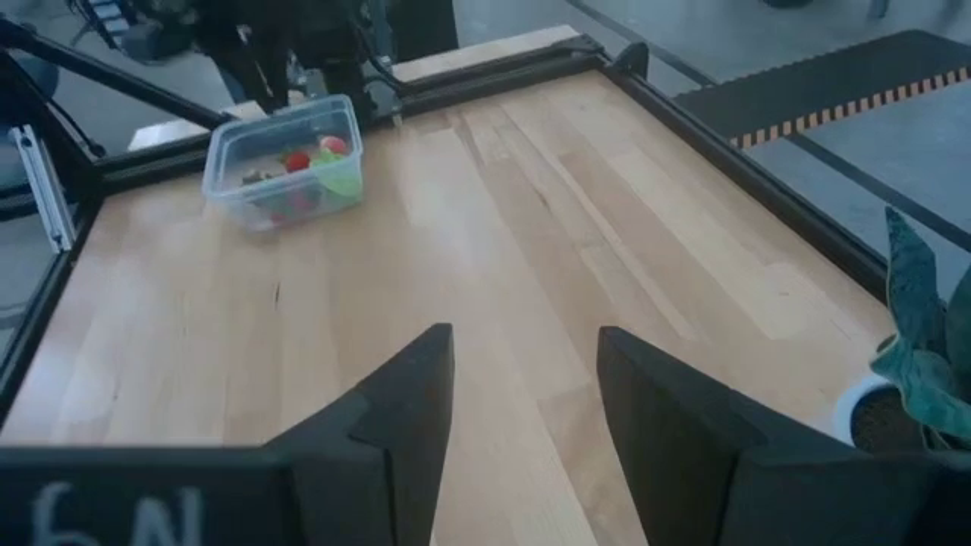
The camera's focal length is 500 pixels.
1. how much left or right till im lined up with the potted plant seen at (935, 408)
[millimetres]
121 to the right
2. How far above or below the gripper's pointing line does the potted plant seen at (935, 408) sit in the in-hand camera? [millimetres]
32 down
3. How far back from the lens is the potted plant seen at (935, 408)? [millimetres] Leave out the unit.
143
